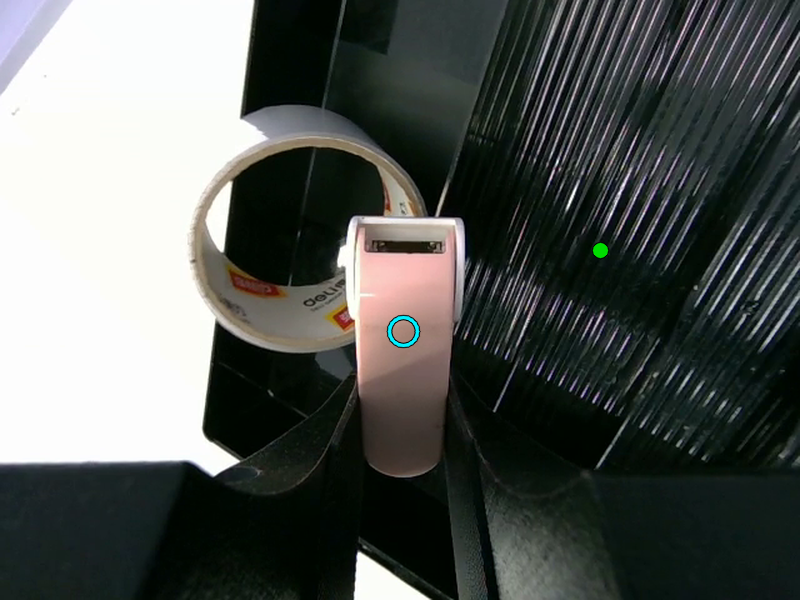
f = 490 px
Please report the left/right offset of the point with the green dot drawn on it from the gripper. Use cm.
Right by 7.2 cm
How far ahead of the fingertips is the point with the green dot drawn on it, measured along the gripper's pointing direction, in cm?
5.1 cm
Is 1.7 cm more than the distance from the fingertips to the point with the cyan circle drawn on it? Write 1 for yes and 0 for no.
0
